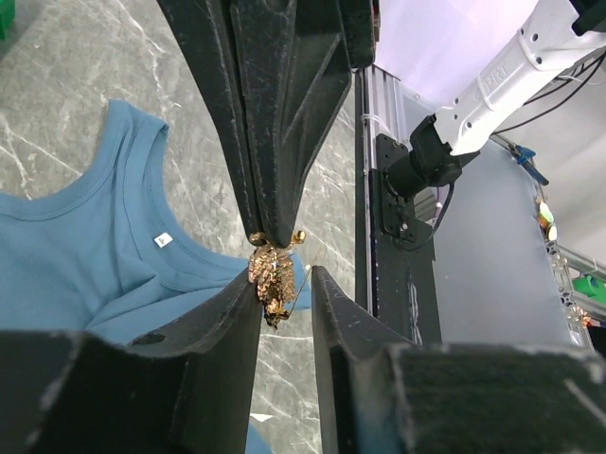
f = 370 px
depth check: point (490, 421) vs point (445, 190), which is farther Point (445, 190) is deeper.
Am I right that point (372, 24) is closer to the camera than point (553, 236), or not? Yes.
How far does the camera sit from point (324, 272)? Approximately 5.3 in.
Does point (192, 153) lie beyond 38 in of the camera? No.
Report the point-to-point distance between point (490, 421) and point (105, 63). Just about 20.5 in.
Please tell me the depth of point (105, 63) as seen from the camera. Maybe 17.1 in.
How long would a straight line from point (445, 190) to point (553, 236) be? It's about 13.7 in.
